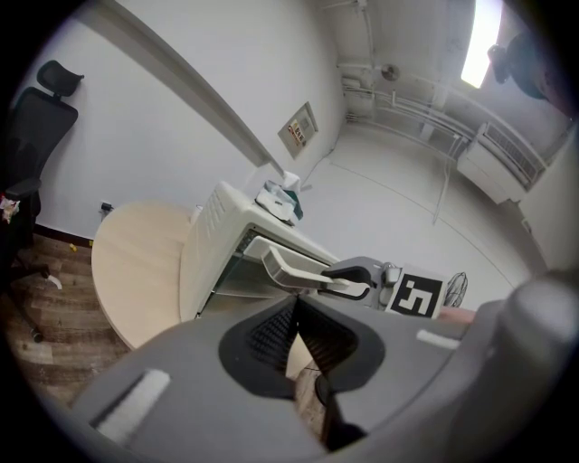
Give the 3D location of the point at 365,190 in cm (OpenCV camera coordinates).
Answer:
(96.6, -52.0, 161.1)

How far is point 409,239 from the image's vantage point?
50.85 inches

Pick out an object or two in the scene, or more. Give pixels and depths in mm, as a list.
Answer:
- white handle bar [290, 269]: 165 mm

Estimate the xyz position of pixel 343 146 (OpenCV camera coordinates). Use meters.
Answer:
(0.810, -1.326, 1.869)

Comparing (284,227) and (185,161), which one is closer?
(284,227)

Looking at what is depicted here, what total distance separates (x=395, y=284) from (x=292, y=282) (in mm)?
139

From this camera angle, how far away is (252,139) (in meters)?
1.081

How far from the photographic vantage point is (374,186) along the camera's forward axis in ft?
5.182

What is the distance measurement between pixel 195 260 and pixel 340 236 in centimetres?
158.8

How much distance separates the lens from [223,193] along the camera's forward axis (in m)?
0.240

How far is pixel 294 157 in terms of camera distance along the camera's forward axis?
1.523 m

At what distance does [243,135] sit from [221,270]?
1.274 m

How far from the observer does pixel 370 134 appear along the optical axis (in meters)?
1.724

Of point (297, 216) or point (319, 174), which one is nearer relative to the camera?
point (297, 216)

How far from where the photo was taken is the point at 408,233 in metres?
1.308

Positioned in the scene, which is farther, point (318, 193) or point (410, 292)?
point (318, 193)

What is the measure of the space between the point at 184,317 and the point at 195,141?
1.143 m

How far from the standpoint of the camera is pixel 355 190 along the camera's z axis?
1660 mm
